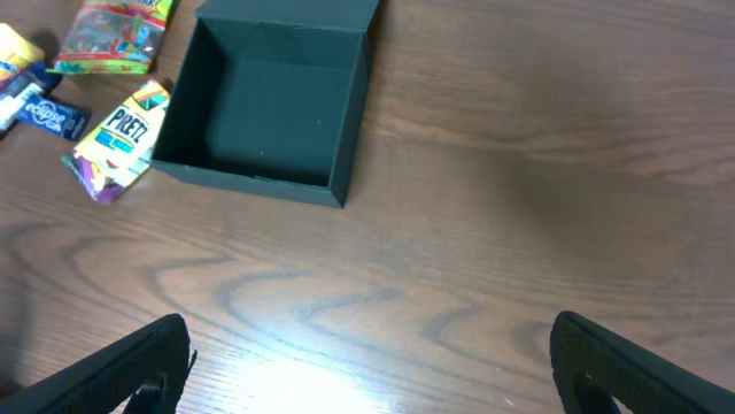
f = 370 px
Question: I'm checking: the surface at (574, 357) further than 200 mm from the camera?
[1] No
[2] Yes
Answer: 1

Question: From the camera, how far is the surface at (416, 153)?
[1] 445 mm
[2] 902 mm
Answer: 1

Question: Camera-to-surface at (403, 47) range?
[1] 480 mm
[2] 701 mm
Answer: 1

